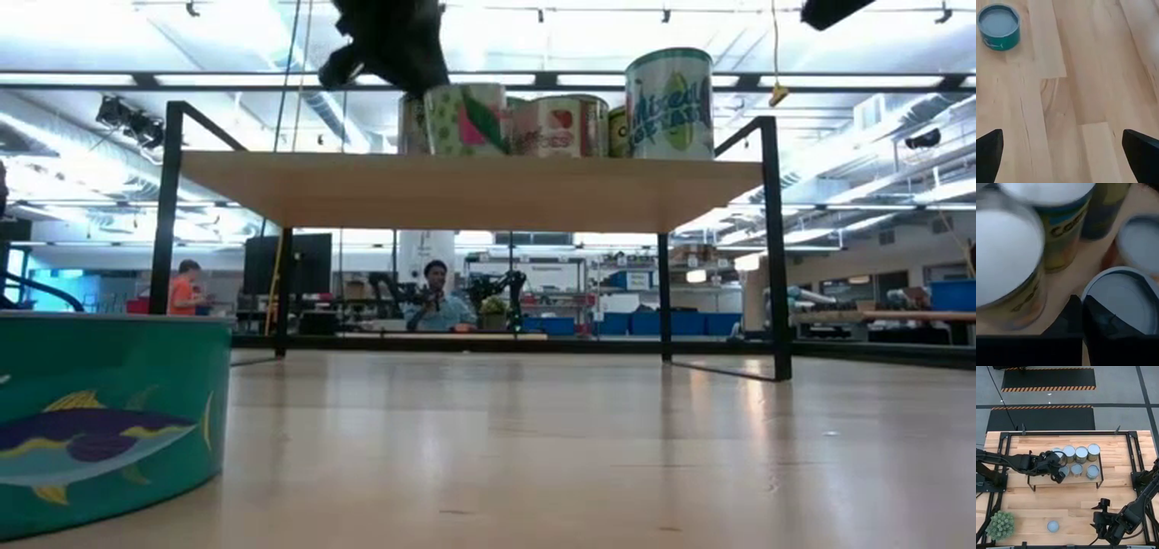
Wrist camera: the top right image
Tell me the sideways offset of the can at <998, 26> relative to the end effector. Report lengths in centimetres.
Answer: Left: 8.6 centimetres
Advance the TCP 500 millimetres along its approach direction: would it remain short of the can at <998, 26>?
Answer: No
